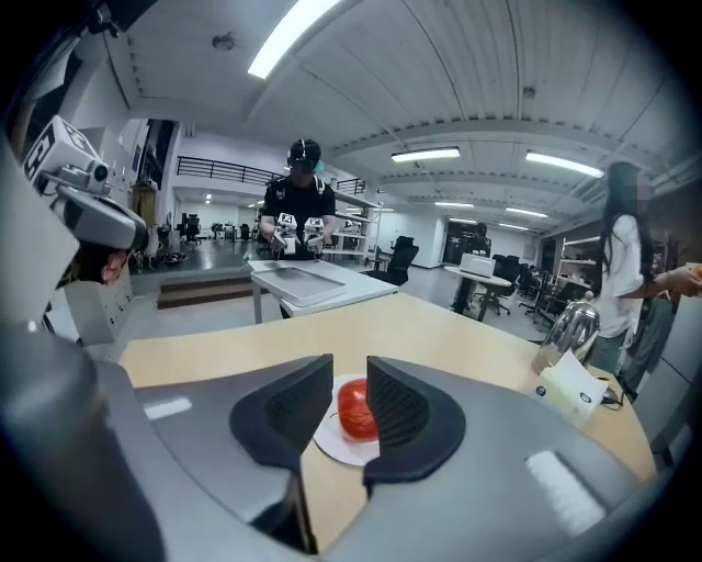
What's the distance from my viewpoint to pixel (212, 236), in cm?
578.0 cm.
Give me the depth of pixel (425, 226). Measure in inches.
211.2 in.
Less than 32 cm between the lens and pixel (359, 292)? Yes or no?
No.
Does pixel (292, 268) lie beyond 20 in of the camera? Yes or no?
Yes.
